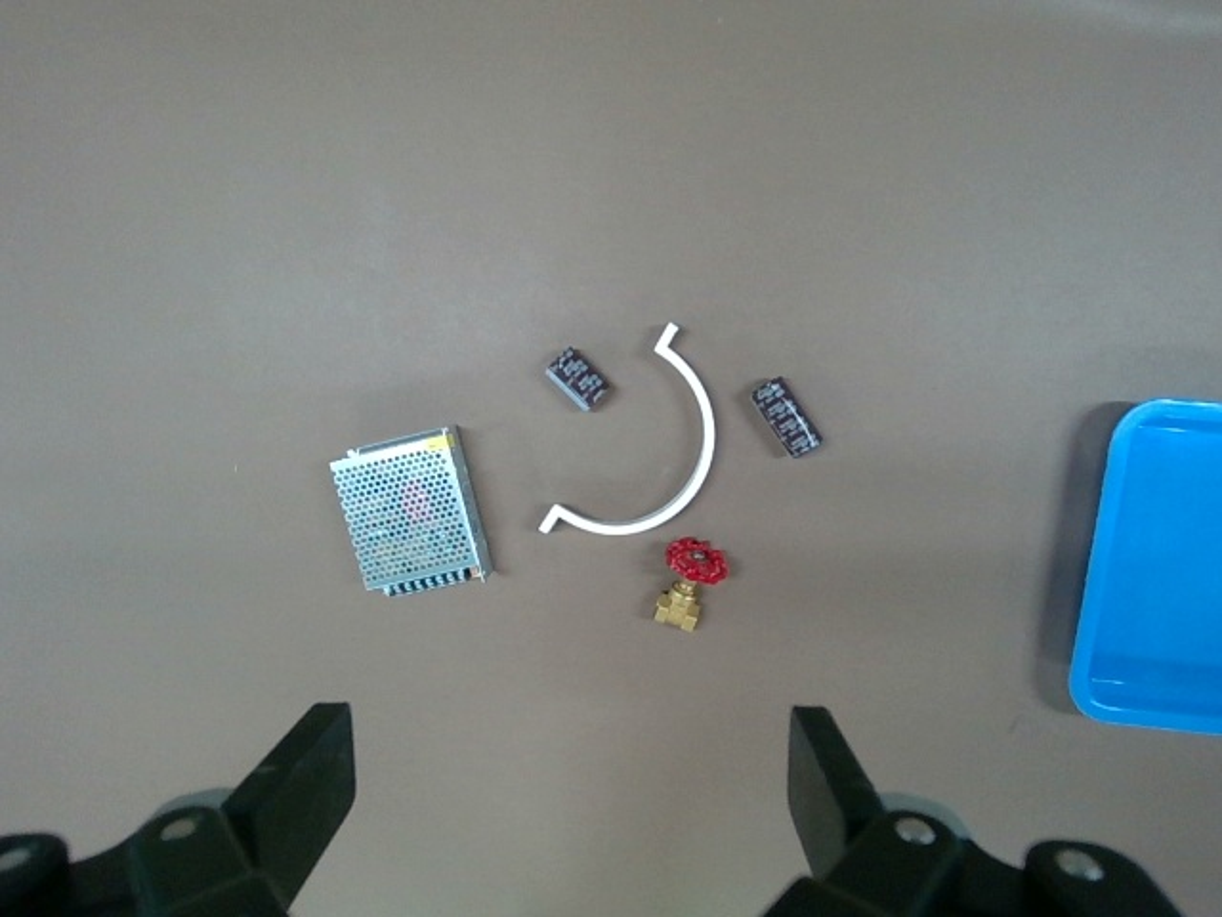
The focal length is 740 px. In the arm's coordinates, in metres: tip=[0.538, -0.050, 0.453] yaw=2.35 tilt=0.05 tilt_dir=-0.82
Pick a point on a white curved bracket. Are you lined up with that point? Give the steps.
White curved bracket: at (652, 520)
Spot straight below the gripper: (631, 492)
Error right in the picture ≈ 0.016 m
Error up in the picture ≈ -0.020 m
Picture right, in the arm's axes = (cos(yaw), sin(yaw)) = (cos(2.35), sin(2.35)) = (-0.703, 0.711)
Picture up, in the arm's axes = (-sin(yaw), cos(yaw)) = (-0.711, -0.703)
Move = error right × picture right + error up × picture up = 0.016 × (-0.703, 0.711) + (-0.020) × (-0.711, -0.703) = (0.003, 0.025) m
Target = tip + move = (0.538, -0.050) + (0.003, 0.025) = (0.541, -0.025) m
Length of the move = √(0.003² + 0.025²) = 0.025 m
Lined up (within 0.02 m)? 0.025 ≥ 0.02, so no
